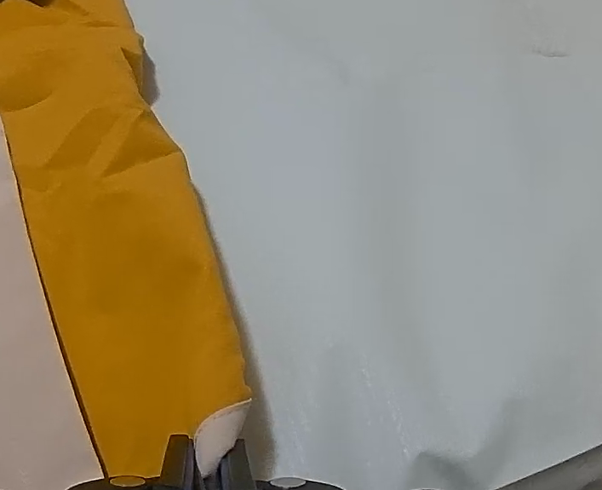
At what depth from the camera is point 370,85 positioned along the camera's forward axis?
11.65 inches

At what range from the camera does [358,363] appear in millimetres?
195

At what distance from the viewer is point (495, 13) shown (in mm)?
363

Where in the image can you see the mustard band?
(122,207)

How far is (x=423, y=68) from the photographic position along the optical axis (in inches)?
12.22

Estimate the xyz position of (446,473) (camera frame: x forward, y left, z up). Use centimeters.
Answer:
(17.3, -4.3, -6.4)

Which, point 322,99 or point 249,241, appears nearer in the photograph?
point 249,241

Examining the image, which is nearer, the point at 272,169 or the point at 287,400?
the point at 287,400

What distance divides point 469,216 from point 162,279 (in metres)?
0.121

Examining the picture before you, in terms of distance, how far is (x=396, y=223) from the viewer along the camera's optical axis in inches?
9.30

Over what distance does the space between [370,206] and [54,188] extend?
0.385 ft

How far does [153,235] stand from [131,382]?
0.168 feet

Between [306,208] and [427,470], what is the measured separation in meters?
0.107

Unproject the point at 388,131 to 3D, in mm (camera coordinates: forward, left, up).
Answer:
(273, -38, 49)

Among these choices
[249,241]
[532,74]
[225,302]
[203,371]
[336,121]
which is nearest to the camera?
[203,371]

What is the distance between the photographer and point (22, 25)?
30.8 cm

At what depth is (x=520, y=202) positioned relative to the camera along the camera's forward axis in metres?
0.251

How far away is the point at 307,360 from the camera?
7.66 inches
